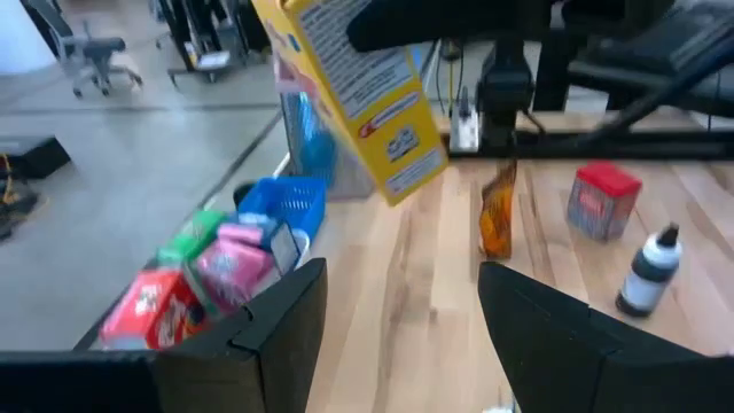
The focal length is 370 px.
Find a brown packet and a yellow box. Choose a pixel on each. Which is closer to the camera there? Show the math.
Brown packet: pixel (496, 217), depth ≈ 44.5 cm
Yellow box: pixel (362, 86), depth ≈ 16.5 cm
Compare the depths: 16.5 < 44.5
Answer: yellow box
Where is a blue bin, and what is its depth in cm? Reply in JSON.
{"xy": [289, 199], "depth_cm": 59.4}
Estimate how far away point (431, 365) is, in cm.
37.8
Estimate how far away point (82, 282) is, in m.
1.77
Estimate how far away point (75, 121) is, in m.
3.37
